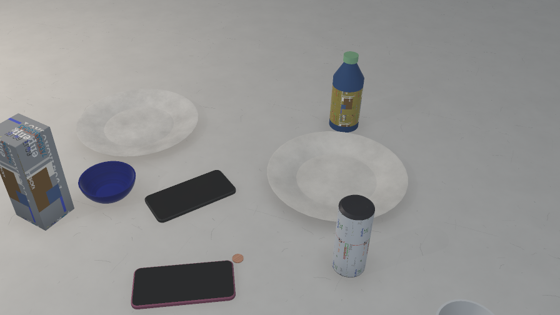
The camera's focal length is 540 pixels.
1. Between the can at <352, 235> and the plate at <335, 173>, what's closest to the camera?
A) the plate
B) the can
B
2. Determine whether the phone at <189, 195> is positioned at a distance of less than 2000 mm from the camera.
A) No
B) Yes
B
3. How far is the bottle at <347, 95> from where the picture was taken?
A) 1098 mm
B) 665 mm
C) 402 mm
A
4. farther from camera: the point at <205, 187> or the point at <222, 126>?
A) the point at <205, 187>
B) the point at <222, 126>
B
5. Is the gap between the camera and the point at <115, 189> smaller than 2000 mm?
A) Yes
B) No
A
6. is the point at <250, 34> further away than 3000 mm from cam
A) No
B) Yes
A
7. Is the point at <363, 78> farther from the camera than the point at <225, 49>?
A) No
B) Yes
A
